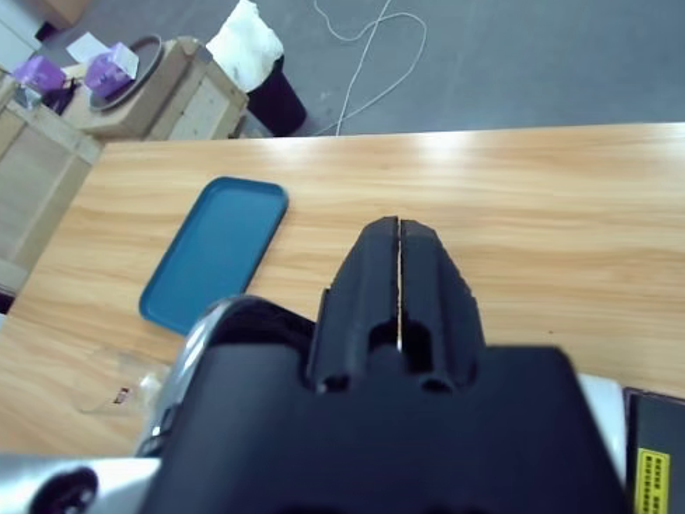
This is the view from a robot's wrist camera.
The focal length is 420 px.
**How far does the spot at (x=680, y=303) lie from the point of view of this shot in millimetres? Roughly is fine. Answer in JSON.**
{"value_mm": 333}

**Is the spot at (x=37, y=395) nearer than 320 mm to the camera or not? Answer in JSON.**
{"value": false}

**Looking at this photo, what's the depth of the spot at (x=502, y=325) in millimetres? Roughly is fine. Answer in JSON.**
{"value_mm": 393}

